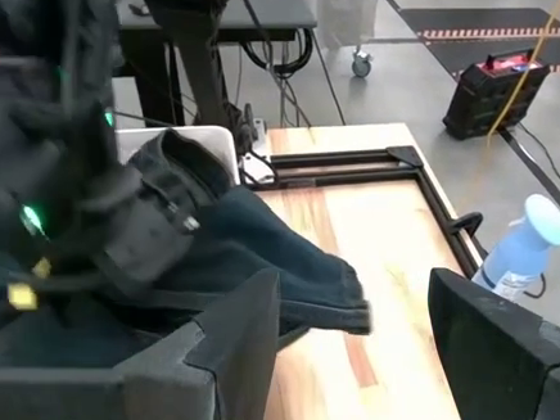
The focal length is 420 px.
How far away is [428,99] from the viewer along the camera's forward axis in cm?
266.8

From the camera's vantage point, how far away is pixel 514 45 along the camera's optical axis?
3298mm

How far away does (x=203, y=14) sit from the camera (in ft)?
1.490

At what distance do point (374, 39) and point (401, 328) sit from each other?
120.09 inches

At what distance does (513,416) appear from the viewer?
2.46 inches

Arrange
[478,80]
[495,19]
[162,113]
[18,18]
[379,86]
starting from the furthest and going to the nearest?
[495,19], [379,86], [478,80], [162,113], [18,18]

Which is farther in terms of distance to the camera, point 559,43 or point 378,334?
point 559,43

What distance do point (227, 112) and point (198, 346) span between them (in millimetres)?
606

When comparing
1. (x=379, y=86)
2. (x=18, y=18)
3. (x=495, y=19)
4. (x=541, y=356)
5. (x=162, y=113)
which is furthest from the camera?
(x=495, y=19)

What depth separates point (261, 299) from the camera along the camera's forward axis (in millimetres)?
84

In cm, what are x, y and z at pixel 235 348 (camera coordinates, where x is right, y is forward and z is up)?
(-0.7, 6.8, -2.3)

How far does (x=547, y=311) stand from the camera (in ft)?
5.381

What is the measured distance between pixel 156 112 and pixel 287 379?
0.795 meters

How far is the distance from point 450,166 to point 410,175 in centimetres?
158.2

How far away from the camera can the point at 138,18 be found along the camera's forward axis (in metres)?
0.892

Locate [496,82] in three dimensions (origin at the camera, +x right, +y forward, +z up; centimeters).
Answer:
(115.3, 211.7, 67.7)

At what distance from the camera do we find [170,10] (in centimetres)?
45.5

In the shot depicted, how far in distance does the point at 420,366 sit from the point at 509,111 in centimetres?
232.1

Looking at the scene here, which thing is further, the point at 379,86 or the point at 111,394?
the point at 379,86

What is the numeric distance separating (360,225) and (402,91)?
2.241 meters

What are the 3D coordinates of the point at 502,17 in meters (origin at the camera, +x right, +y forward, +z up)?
(2.072, 3.690, 1.792)

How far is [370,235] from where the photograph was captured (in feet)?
2.345

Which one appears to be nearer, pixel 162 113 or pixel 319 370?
pixel 319 370
